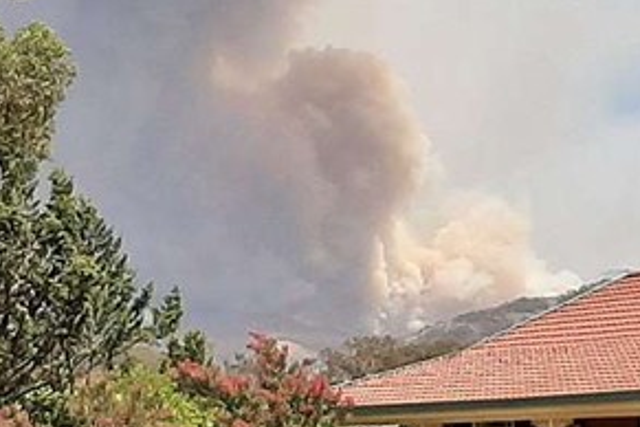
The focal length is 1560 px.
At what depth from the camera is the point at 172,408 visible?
2300cm

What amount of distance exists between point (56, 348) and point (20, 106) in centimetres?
502

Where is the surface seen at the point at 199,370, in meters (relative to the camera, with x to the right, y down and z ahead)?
(-1.23, 1.60, 15.87)

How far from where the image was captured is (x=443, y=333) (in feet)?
254

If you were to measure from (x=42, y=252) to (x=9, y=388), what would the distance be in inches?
110

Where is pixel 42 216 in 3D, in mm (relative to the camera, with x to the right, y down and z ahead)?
(-5597, 67, 31471)

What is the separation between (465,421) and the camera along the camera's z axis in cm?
2612

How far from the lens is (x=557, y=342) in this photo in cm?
2900

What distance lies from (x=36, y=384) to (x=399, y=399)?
8.24 meters

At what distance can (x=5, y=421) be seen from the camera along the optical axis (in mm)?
21972

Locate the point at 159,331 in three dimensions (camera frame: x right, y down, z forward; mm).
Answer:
(-3290, 2411, 31955)

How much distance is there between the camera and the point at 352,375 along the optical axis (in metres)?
66.5

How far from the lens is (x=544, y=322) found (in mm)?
30394

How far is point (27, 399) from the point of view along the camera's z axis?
30.6 metres

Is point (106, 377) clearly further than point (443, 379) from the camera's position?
No

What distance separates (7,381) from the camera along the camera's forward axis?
30811 mm

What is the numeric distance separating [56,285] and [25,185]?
2.51 meters

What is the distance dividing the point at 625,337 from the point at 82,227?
11.3 m

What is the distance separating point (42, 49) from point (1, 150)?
2392 mm

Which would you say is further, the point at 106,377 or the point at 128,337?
the point at 128,337
